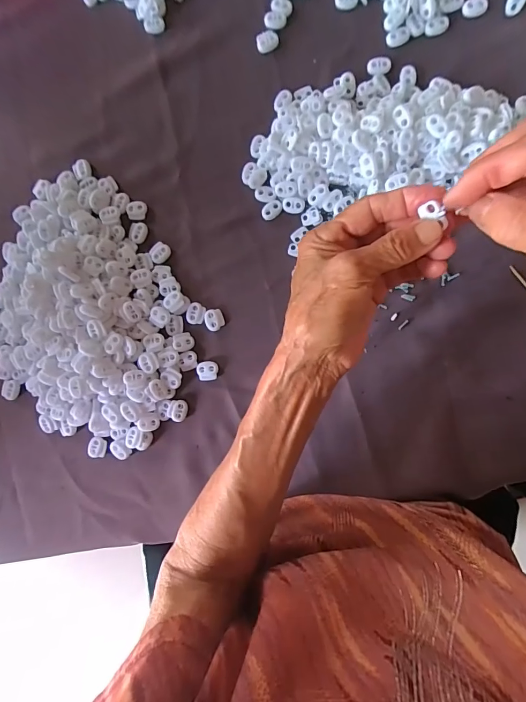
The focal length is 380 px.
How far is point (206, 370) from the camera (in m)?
0.39
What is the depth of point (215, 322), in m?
0.39
